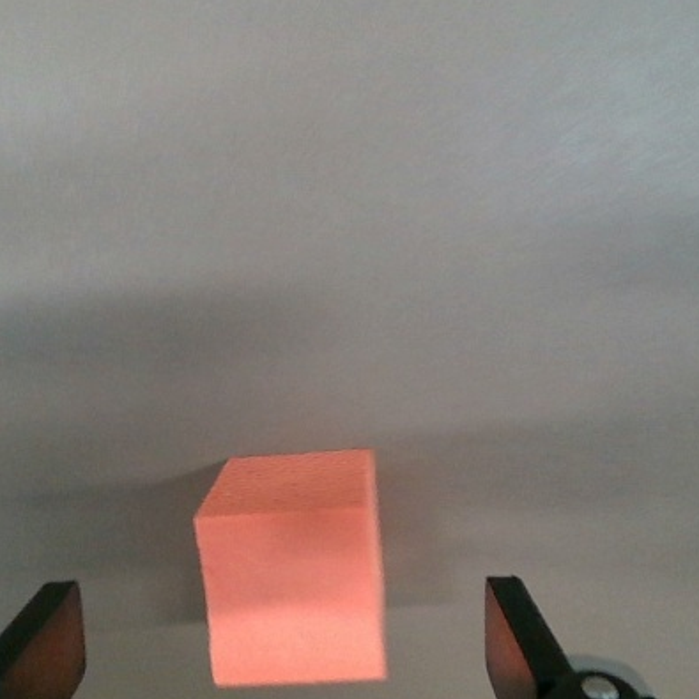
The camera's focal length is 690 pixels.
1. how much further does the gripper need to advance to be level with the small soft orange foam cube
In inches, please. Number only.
1.8
